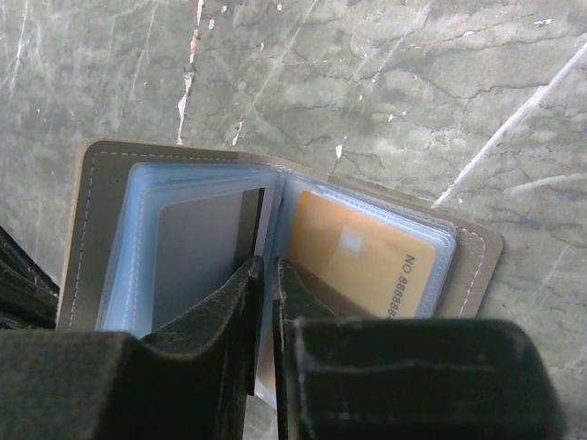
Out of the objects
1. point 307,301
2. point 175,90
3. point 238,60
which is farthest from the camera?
point 175,90

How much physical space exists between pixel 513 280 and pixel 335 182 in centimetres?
6.3

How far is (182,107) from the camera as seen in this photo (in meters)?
0.183

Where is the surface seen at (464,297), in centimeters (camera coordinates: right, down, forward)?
(5.1, 2.3, 12.0)

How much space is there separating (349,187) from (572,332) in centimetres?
7.5

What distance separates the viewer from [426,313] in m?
0.124

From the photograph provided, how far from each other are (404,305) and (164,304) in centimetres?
7.5

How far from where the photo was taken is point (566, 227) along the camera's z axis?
104 millimetres

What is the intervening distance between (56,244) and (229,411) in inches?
10.11

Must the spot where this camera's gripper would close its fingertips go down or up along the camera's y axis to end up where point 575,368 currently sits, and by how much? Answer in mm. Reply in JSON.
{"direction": "down", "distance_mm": 21}

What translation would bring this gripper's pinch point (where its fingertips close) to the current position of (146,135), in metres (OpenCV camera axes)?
(-0.066, -0.061, 0.052)

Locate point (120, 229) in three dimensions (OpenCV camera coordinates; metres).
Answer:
(-0.047, 0.003, 0.106)

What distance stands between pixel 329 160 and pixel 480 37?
5.8 centimetres

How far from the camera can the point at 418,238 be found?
0.122 meters

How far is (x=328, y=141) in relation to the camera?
0.462ft

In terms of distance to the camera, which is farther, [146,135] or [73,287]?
[146,135]

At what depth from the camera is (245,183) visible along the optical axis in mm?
138

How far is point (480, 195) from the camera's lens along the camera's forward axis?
0.115m

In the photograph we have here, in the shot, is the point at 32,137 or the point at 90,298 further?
the point at 32,137

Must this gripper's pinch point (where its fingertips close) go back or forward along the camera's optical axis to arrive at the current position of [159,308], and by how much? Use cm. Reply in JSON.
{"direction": "back", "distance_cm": 3.2}

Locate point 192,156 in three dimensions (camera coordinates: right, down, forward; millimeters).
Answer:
(-33, -21, 127)

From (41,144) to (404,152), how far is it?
259 millimetres

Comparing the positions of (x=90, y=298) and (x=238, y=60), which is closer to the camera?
(x=90, y=298)

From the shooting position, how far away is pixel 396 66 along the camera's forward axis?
0.124 m

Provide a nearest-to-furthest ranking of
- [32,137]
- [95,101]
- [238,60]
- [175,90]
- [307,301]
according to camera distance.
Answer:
1. [307,301]
2. [238,60]
3. [175,90]
4. [95,101]
5. [32,137]

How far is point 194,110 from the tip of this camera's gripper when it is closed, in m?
0.081

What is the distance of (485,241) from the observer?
0.379 feet
